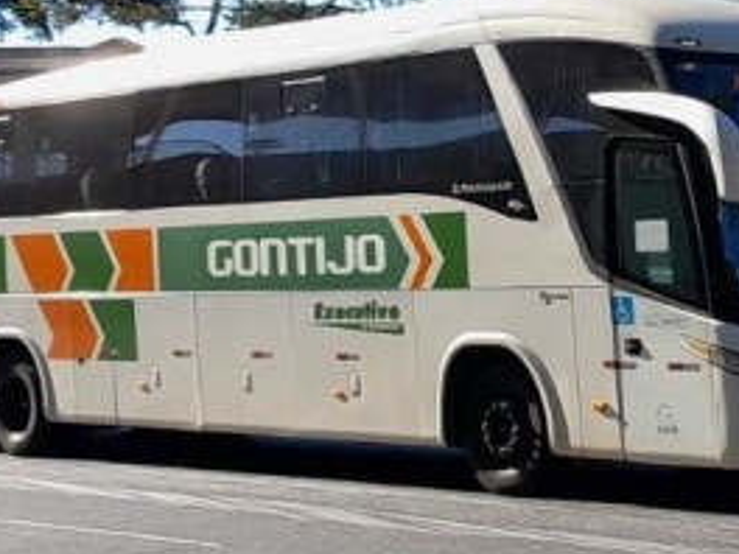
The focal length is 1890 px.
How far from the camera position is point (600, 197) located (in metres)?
12.8

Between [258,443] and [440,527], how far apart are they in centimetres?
744

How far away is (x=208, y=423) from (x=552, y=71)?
518 centimetres

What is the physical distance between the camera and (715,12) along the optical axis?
12607 mm

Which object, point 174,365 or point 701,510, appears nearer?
point 701,510

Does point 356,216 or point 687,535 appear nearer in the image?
point 687,535

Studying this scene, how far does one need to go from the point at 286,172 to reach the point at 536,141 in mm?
2919

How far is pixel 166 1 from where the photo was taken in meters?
27.9

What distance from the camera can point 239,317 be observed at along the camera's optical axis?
52.7 ft

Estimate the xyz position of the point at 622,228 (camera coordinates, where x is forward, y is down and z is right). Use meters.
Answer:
(12.64, -0.33, 1.70)

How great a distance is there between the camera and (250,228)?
51.9 feet

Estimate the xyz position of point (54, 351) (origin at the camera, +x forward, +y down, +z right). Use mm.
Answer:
(18333, 699, -2960)

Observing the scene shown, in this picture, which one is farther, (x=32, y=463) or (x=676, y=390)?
(x=32, y=463)

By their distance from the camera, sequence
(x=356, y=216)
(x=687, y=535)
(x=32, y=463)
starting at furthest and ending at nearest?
(x=32, y=463) > (x=356, y=216) > (x=687, y=535)

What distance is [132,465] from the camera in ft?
58.3

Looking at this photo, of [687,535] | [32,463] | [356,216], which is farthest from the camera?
[32,463]

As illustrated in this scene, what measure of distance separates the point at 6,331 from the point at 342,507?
6219 mm

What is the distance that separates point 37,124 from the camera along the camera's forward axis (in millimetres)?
18230

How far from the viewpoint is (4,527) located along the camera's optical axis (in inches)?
525

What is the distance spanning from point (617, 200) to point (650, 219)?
1.09ft

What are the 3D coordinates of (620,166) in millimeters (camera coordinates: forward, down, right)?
(12640, -744, 1682)

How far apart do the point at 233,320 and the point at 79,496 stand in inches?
79.4

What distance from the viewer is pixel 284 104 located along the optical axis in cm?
1545
